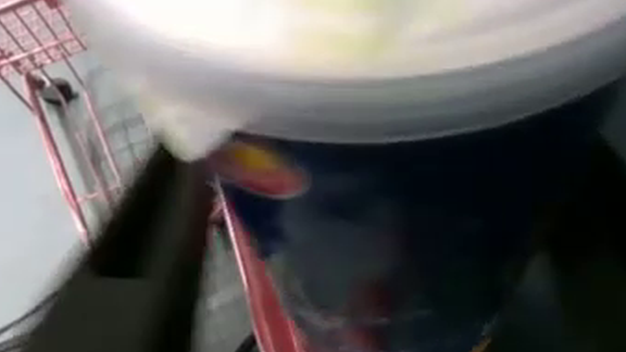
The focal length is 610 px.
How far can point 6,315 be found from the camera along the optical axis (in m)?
1.174

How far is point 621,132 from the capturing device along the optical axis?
0.922ft

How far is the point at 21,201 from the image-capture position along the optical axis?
128.6 cm

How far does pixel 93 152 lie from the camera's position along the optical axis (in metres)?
1.321

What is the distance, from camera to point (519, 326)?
0.783 ft

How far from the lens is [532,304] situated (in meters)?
0.243

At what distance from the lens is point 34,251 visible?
48.34 inches
